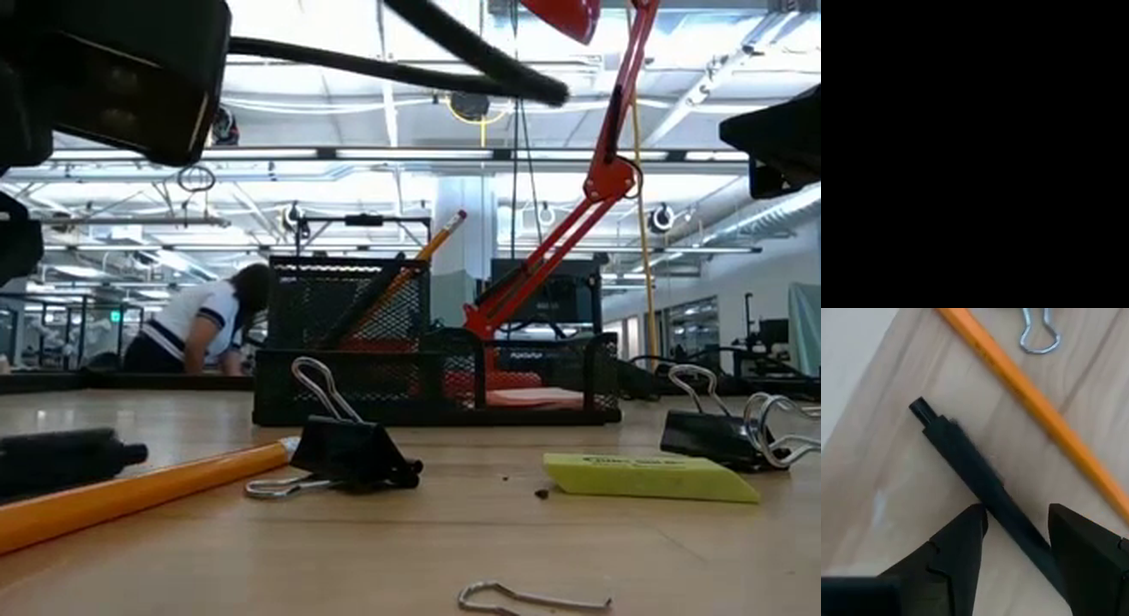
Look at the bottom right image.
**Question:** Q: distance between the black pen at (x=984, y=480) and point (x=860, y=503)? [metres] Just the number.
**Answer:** 0.045

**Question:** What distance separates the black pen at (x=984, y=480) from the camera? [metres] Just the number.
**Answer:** 0.102

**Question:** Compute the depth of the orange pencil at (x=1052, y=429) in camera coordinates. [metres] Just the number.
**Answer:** 0.103

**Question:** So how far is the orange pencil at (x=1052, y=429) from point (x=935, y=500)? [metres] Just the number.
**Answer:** 0.051

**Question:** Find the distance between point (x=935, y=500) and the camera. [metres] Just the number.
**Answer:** 0.103

